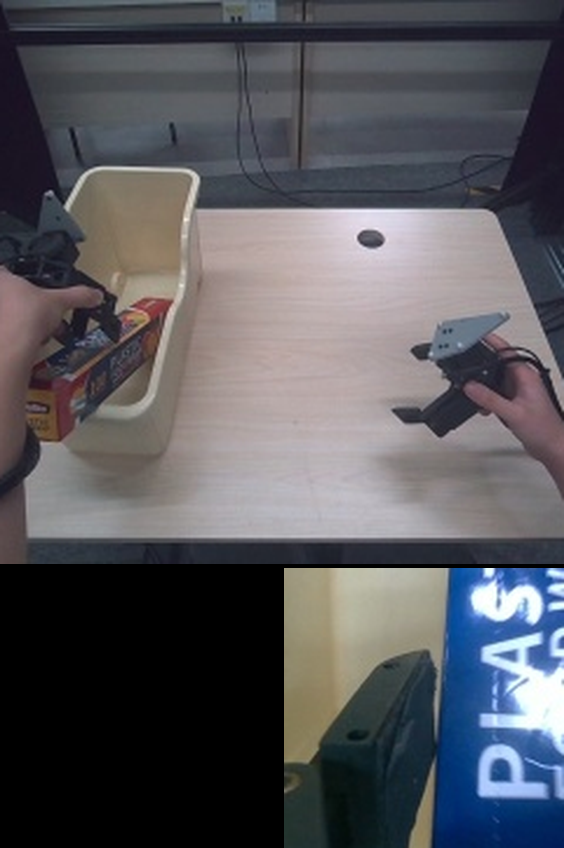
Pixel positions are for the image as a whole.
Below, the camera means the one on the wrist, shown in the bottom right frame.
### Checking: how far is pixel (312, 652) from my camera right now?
Pixel (312, 652) lies at roughly 23.6 cm from the camera.

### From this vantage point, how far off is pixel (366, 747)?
From where the picture was taken, pixel (366, 747) is about 7.2 cm away.

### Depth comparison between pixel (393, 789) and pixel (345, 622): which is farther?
Of pixel (393, 789) and pixel (345, 622), the more remote from the camera is pixel (345, 622).

